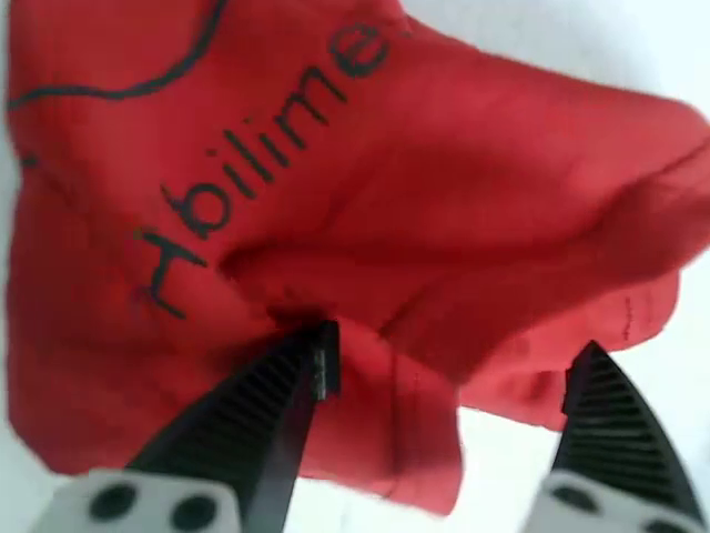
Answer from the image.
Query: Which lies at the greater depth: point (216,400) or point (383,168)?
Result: Point (383,168).
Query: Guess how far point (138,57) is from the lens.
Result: 12.6 cm.
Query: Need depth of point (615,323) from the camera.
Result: 13.9 cm.
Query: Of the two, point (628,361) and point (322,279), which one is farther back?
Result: Point (628,361).
